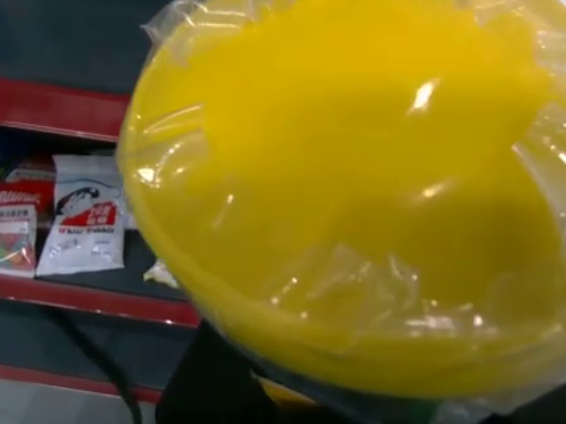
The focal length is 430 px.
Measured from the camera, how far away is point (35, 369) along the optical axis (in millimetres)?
1050

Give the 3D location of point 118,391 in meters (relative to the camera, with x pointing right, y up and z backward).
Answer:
(-0.377, -0.417, -1.040)

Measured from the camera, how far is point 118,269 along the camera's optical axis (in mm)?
744

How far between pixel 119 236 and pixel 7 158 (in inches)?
11.94

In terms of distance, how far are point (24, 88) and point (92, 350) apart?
83.2 centimetres

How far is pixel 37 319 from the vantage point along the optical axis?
1110 mm

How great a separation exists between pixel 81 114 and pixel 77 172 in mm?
452

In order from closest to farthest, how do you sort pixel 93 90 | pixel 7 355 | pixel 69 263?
pixel 93 90 < pixel 69 263 < pixel 7 355

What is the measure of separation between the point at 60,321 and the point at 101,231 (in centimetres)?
48.1

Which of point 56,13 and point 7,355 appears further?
point 7,355

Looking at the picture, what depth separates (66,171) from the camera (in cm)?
80.0

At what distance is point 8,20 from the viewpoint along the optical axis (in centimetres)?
44.2

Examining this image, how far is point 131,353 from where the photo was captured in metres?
1.061

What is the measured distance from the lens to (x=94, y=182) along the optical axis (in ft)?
2.594

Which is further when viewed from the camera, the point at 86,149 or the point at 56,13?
the point at 86,149

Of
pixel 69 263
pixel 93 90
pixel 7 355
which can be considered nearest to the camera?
pixel 93 90

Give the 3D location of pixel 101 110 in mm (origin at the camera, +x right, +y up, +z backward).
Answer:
(-150, 84, -382)

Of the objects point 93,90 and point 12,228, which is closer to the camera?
point 93,90

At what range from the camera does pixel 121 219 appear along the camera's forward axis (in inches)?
30.08

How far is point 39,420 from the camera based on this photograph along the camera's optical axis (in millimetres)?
1068

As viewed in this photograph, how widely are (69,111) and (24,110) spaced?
41 mm

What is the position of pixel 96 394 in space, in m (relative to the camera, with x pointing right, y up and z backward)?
(-0.449, -0.443, -1.092)

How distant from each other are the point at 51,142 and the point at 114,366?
1.701 ft
